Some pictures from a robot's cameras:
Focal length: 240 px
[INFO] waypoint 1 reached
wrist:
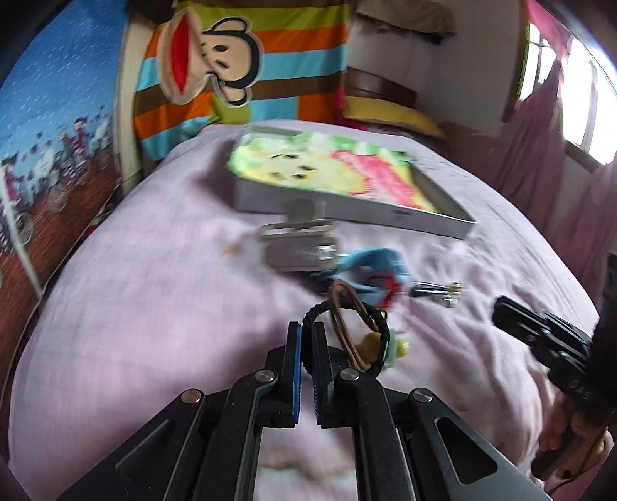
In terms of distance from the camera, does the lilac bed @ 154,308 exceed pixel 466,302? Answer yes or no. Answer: no
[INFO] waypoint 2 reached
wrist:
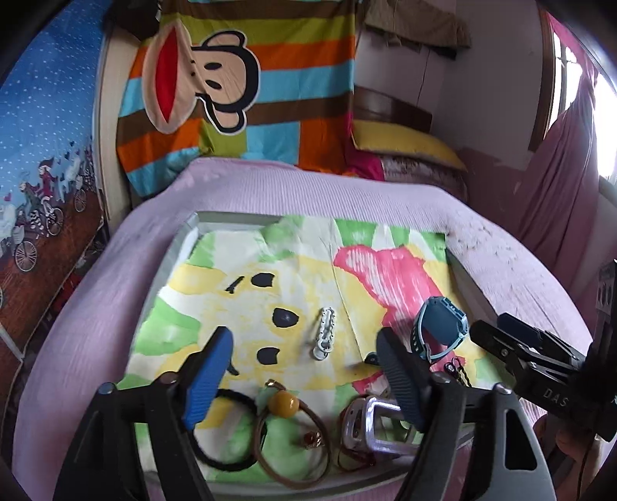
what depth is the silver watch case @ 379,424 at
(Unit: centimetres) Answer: 14.0cm
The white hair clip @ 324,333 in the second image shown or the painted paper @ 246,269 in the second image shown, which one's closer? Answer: the white hair clip
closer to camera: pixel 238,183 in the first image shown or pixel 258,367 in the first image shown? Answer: pixel 258,367 in the first image shown
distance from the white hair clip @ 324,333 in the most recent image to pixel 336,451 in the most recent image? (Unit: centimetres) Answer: 9.7cm
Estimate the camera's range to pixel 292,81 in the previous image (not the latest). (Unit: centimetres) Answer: 113.7cm
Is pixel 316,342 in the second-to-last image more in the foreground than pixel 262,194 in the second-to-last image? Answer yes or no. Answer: yes
